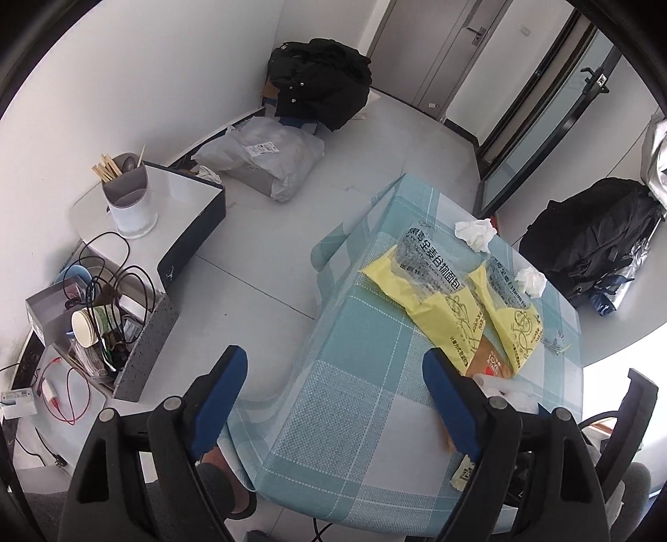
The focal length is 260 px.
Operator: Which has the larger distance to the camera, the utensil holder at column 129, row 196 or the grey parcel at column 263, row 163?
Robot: the grey parcel
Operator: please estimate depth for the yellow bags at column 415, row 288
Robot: roughly 0.203 m
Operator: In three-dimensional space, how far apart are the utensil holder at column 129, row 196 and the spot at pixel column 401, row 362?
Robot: roughly 0.579 m
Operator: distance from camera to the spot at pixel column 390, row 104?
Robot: roughly 1.673 m
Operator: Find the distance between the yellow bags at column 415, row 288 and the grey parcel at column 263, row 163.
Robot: roughly 0.663 m
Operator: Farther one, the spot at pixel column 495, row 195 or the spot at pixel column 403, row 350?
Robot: the spot at pixel column 495, row 195
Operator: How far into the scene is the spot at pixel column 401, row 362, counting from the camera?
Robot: roughly 0.191 m
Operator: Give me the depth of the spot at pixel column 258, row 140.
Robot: roughly 0.736 m
